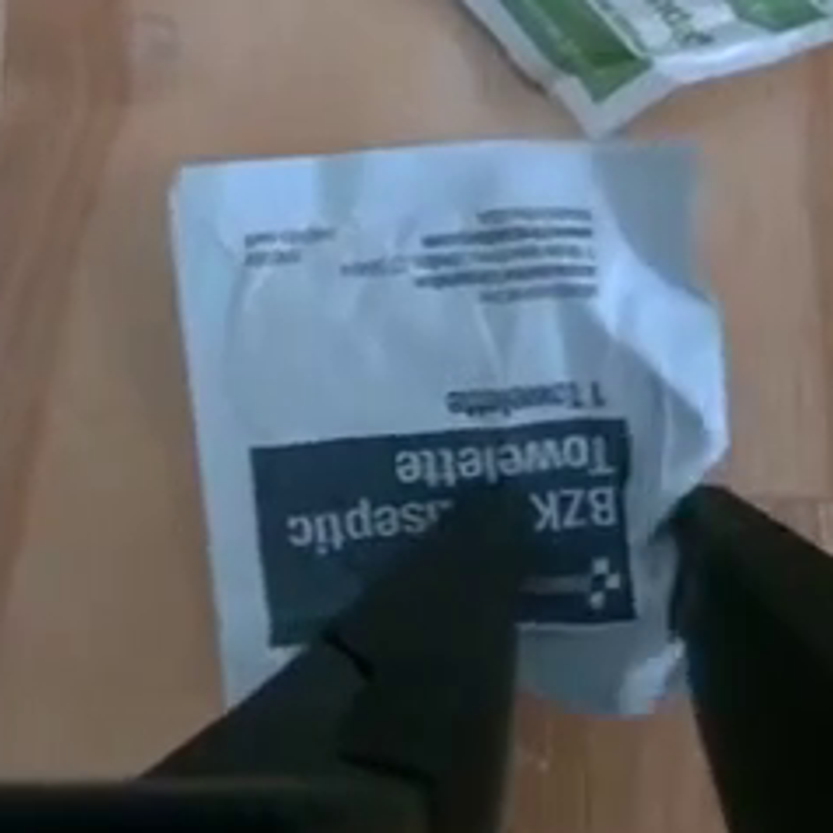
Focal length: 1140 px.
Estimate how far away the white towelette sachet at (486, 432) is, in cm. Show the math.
Real size ≈ 3.8 cm
Edge pixels: (196, 456), (726, 413)
Apparent size = √((726 − 196)² + (456 − 413)²) = 532 px
Distance from the camera = focal length × real size / apparent size = 1140 × 3.8 / 532 = 8.1 cm
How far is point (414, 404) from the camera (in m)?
0.08
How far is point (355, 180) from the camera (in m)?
0.08
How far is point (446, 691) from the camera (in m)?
0.07
